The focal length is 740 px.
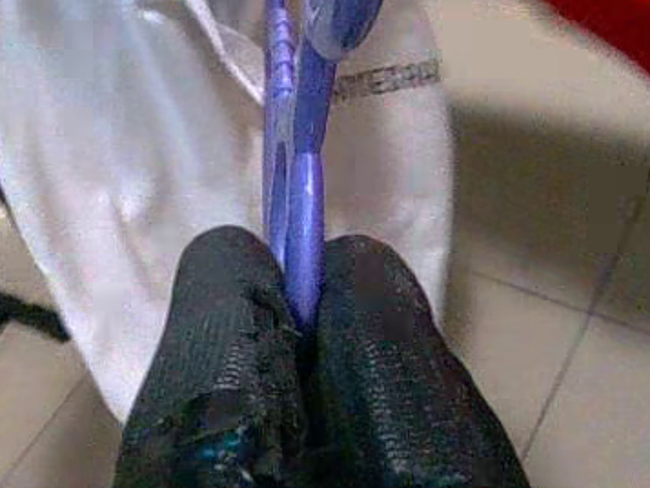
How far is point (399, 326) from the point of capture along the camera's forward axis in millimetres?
72

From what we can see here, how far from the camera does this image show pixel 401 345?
2.73 inches

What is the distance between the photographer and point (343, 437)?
0.063 m

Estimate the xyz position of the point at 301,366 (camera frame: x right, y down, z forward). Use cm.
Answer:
(-0.3, 1.2, 7.6)

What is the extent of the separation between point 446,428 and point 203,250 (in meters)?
0.036

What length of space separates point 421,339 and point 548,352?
0.900 metres

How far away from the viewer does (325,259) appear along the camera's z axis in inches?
3.30

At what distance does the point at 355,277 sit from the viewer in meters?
0.080

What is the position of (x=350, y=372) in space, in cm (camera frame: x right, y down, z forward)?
(0.2, 1.1, 6.7)

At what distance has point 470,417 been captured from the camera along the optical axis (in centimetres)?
6.5

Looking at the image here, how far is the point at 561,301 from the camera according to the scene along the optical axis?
3.144 feet

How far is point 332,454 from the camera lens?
6.4cm

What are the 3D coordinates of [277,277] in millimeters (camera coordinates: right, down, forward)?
(-5, 4, 81)

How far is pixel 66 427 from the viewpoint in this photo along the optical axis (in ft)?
3.161
